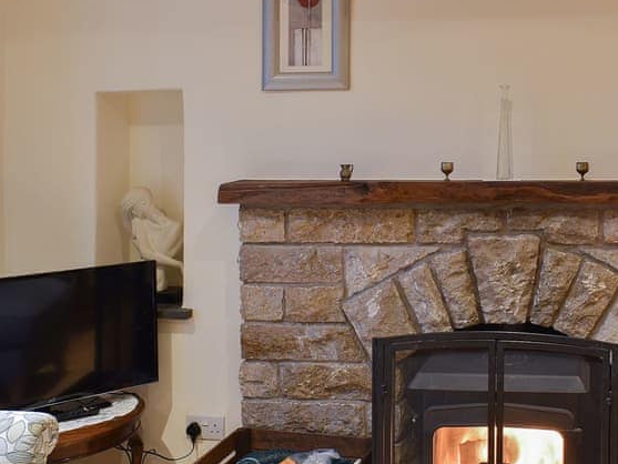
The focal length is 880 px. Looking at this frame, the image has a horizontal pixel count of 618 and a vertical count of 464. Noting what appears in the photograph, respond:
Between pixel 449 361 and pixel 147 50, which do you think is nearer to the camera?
pixel 449 361

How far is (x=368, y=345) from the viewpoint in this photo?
2.95 metres

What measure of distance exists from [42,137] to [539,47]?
6.09ft

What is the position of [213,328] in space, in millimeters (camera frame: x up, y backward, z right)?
(-352, -3228, -348)

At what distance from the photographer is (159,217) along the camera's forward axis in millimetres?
3335

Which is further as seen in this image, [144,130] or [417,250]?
[144,130]

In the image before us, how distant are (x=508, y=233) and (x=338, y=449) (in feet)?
3.03

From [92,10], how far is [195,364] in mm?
1362

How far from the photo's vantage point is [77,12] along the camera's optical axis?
3.32 metres

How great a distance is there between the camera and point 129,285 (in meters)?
3.11

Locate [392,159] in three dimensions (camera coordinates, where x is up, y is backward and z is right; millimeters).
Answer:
(255, -3067, 292)

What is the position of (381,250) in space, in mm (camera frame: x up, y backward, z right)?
(-61, -2934, 242)

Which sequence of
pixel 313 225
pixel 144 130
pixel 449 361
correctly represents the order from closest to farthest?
pixel 449 361, pixel 313 225, pixel 144 130

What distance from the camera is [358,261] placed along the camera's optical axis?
2955 mm

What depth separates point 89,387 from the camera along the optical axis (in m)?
2.99

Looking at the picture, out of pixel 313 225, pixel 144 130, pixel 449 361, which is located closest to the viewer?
pixel 449 361

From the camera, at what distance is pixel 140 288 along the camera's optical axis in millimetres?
3133

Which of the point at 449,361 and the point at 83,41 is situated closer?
the point at 449,361

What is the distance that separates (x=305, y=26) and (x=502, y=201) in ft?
3.12

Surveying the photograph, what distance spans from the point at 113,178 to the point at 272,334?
937mm

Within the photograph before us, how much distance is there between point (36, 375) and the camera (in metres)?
2.84

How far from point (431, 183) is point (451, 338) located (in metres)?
0.55

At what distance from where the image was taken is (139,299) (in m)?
3.13
